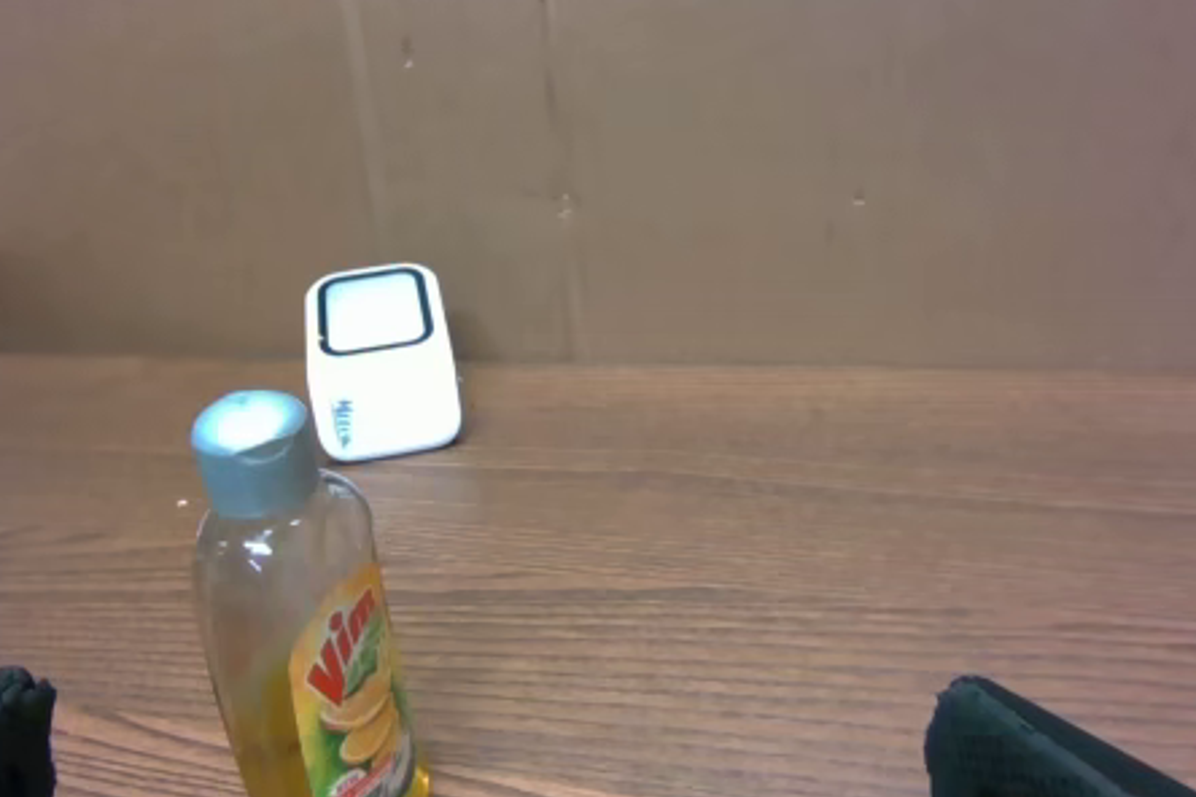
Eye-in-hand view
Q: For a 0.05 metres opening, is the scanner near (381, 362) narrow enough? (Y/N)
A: N
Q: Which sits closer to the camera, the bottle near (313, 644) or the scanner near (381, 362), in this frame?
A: the bottle
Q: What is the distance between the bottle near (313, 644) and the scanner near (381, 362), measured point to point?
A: approximately 12.1 inches
